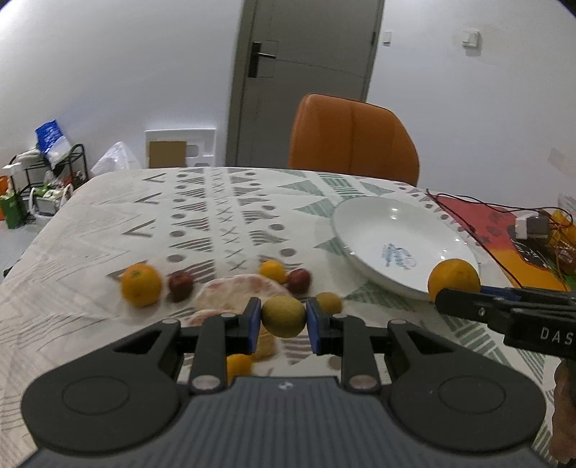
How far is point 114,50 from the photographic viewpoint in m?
1.057

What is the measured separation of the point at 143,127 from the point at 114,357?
1749 mm

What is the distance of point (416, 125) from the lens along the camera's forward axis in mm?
1178

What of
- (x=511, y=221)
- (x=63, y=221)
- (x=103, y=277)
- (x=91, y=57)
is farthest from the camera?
(x=91, y=57)

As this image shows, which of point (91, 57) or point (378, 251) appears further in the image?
point (91, 57)

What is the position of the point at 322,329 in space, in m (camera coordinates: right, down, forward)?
(0.015, 0.036, 0.102)

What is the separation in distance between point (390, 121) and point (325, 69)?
0.952m

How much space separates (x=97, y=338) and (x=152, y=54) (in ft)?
5.459

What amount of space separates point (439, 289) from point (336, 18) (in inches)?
71.15

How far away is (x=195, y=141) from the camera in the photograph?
1529mm

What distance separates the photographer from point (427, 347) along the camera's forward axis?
7.7 cm

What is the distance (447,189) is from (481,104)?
0.427 meters

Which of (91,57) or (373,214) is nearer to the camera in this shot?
(373,214)

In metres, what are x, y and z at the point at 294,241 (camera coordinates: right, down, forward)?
(0.011, 0.001, 0.322)

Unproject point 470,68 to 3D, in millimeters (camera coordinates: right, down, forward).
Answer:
(787, -727, 751)

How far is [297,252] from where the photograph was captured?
30.7cm

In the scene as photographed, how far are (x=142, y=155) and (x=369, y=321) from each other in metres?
1.732

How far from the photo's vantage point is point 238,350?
0.096 m

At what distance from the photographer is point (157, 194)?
0.376 meters

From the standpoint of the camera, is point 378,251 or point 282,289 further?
point 378,251

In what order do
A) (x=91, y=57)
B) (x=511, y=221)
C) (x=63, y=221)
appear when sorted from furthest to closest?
(x=91, y=57) > (x=511, y=221) > (x=63, y=221)

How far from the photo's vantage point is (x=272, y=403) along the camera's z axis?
0.052 m

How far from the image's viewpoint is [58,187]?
117.3 cm
